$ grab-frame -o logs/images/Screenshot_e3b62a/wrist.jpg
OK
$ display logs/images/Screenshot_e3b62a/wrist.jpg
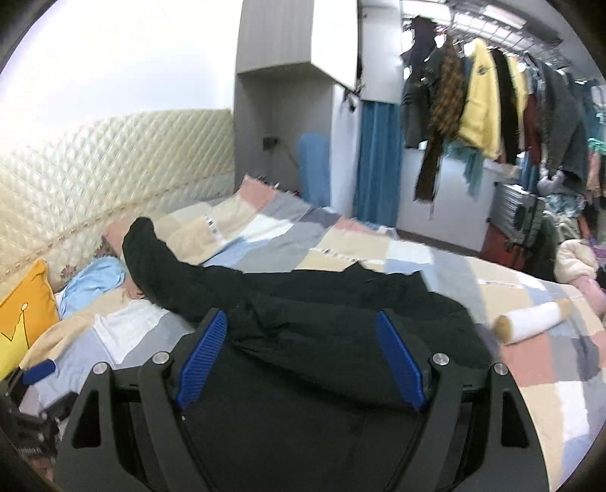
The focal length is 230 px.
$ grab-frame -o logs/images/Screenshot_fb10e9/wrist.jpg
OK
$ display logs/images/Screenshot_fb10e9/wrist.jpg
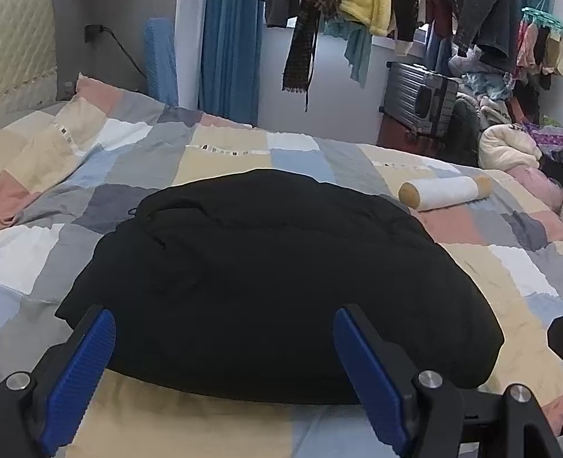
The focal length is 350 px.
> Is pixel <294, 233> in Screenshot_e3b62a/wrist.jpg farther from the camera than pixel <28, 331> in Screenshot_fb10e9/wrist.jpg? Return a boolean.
True
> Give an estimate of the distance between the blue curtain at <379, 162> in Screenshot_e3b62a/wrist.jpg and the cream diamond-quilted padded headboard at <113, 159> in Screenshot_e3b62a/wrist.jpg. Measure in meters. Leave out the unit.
1.933
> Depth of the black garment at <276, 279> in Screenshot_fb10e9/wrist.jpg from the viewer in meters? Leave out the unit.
0.328
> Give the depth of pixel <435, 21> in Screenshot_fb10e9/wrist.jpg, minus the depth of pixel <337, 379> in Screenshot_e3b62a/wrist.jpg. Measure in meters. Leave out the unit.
1.320
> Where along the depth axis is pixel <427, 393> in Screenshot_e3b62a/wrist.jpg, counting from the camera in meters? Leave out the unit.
0.058
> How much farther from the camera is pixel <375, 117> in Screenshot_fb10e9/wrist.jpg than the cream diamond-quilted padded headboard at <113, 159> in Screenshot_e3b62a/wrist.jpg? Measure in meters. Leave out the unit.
1.944
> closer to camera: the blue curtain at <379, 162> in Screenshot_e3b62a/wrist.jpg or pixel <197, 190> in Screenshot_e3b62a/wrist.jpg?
pixel <197, 190> in Screenshot_e3b62a/wrist.jpg
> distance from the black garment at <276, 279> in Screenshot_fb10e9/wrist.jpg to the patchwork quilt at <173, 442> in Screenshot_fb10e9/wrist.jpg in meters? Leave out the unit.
0.204
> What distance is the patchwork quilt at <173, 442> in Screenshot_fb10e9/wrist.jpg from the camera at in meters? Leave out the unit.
0.300
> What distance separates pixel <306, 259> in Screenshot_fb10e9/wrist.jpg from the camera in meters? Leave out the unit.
0.350
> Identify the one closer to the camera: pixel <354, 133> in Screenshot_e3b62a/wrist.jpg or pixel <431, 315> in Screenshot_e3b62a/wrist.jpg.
pixel <431, 315> in Screenshot_e3b62a/wrist.jpg
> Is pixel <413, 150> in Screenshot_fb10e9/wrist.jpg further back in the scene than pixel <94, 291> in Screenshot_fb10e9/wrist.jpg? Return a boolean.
True
